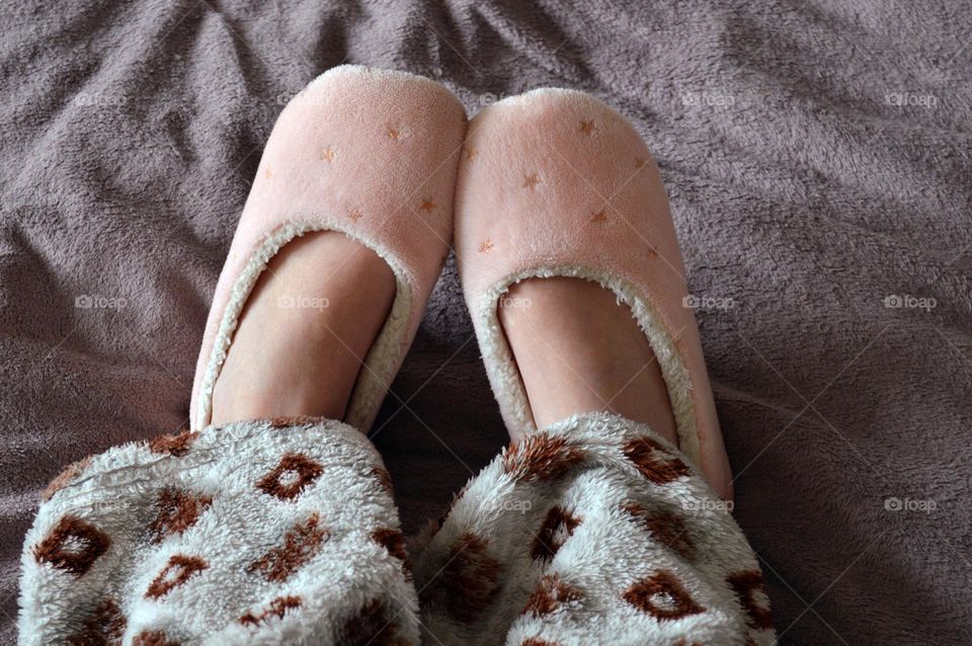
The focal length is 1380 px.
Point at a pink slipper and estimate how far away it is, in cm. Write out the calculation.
Pixel: (583, 232)
Endpoints: (495, 104), (726, 496)
Apparent span = sqrt((726 - 495)**2 + (496 - 104)**2) = 455 px
Physical span ~ 20.0 cm
Depth = focal length * physical span / apparent span = 1380 * 20.0 / 455 = 60.7 cm
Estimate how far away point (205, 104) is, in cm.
68.3
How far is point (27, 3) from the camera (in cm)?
70.0
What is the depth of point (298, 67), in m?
0.693
